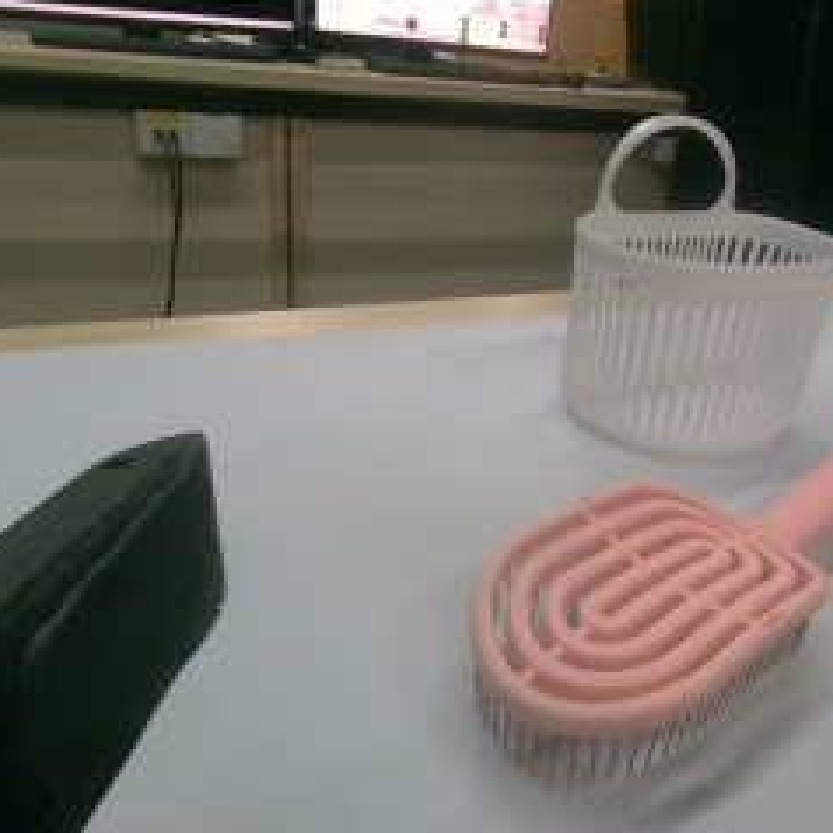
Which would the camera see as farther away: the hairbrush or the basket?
The basket, it's more distant.
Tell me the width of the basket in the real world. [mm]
That'd be about 119 mm.
